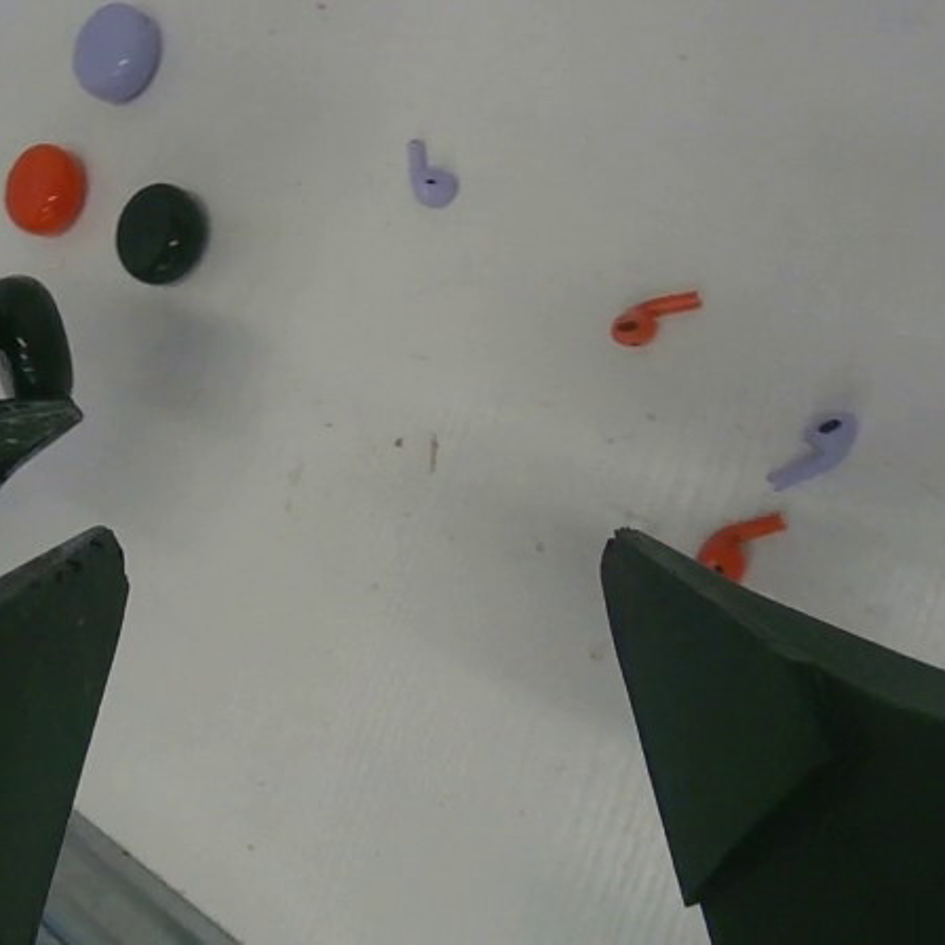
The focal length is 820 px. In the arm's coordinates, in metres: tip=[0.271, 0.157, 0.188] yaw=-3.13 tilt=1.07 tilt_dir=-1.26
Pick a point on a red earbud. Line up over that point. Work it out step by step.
Red earbud: pixel (743, 541)
Where the gripper would land: (595, 537)
Offset right in the image ≈ 0.050 m
Offset up in the image ≈ -0.002 m
Image right, in the arm's axes = (cos(yaw), sin(yaw)) = (cos(-3.13), sin(-3.13)) = (-1.000, -0.012)
Image up, in the arm's axes = (-sin(yaw), cos(yaw)) = (0.012, -1.000)
Move = offset right × image right + offset up × image up = 0.050 × (-1.000, -0.012) + (-0.002) × (0.012, -1.000) = (-0.050, 0.001) m
Target = tip + move = (0.271, 0.157) + (-0.050, 0.001) = (0.221, 0.158) m
Distance to move = √((-0.050)² + 0.001²) = 0.050 m
Lined up already (within 0.02 m)? 0.050 ≥ 0.02, so no
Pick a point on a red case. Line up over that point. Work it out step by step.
Red case: pixel (47, 186)
Where the gripper would land: (595, 537)
Offset right in the image ≈ -0.277 m
Offset up in the image ≈ 0.184 m
Image right, in the arm's axes = (cos(yaw), sin(yaw)) = (cos(-3.13), sin(-3.13)) = (-1.000, -0.012)
Image up, in the arm's axes = (-sin(yaw), cos(yaw)) = (0.012, -1.000)
Move = offset right × image right + offset up × image up = -0.277 × (-1.000, -0.012) + 0.184 × (0.012, -1.000) = (0.279, -0.181) m
Target = tip + move = (0.271, 0.157) + (0.279, -0.181) = (0.550, -0.024) m
Distance to move = √(0.279² + (-0.181)²) = 0.333 m
Lined up already (within 0.02 m)? 0.333 ≥ 0.02, so no
